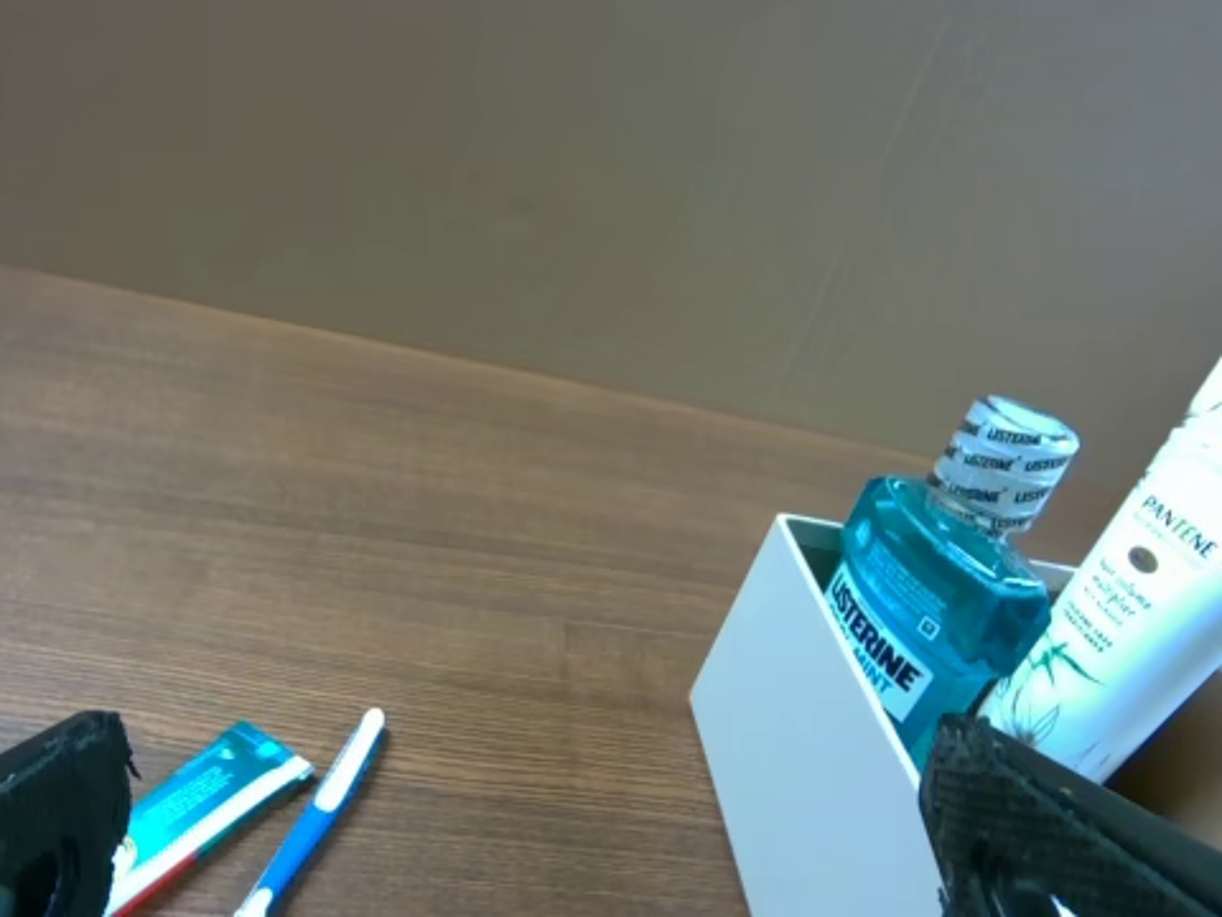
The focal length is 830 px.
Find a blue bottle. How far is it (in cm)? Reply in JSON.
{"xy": [940, 597], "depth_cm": 25.4}
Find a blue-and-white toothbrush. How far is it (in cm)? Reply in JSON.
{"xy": [352, 765], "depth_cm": 28.0}
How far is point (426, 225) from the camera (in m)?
0.562
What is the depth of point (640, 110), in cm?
52.8
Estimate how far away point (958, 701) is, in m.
0.262
